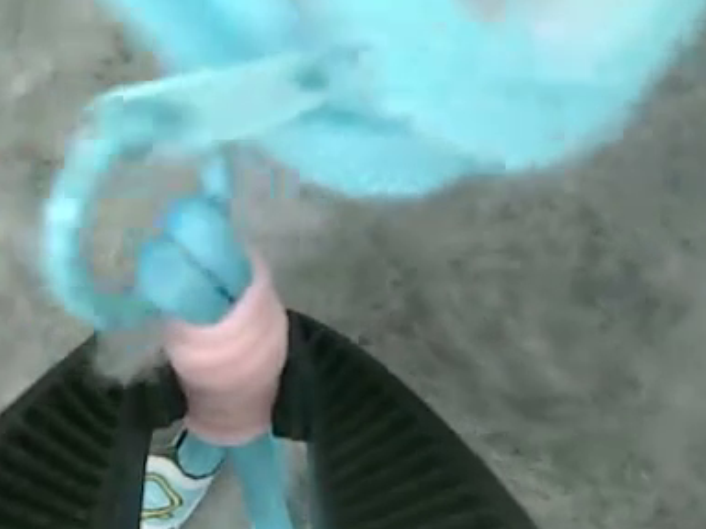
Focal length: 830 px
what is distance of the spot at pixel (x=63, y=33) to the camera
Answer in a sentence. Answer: Along the camera's viewing axis, the spot at pixel (x=63, y=33) is 13.5 cm out.
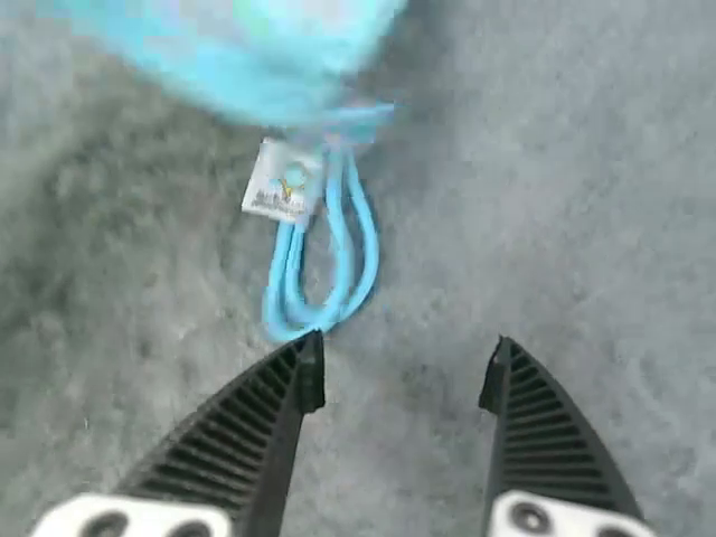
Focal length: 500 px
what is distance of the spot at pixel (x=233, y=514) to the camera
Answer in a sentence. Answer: Along the camera's viewing axis, the spot at pixel (x=233, y=514) is 7.7 cm out.
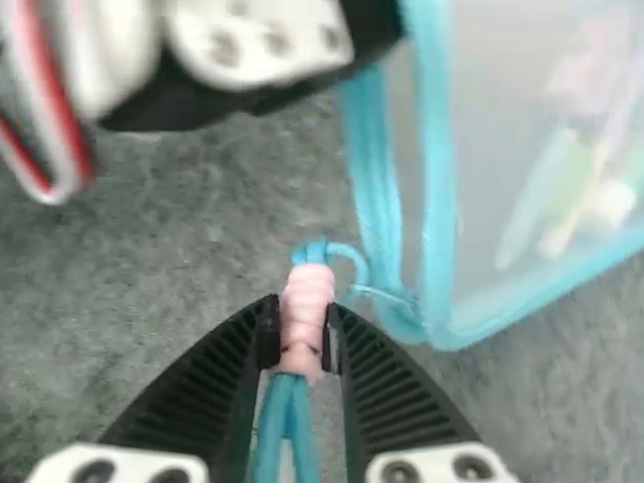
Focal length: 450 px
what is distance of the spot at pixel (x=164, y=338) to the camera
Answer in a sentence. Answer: Along the camera's viewing axis, the spot at pixel (x=164, y=338) is 20.6 cm out.
